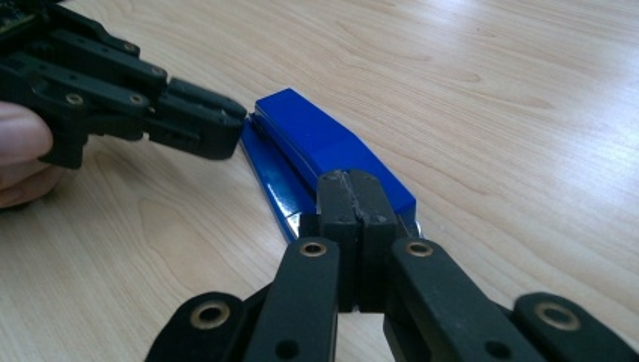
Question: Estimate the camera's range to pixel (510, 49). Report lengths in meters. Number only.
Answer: 0.262

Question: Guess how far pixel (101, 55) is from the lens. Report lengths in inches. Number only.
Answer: 6.1

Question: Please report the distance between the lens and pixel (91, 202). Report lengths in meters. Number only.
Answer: 0.192

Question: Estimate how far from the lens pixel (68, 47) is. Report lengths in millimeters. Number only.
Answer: 150

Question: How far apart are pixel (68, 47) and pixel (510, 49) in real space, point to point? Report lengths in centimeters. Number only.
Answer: 29.5

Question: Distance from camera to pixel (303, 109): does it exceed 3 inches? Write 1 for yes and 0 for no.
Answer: 1

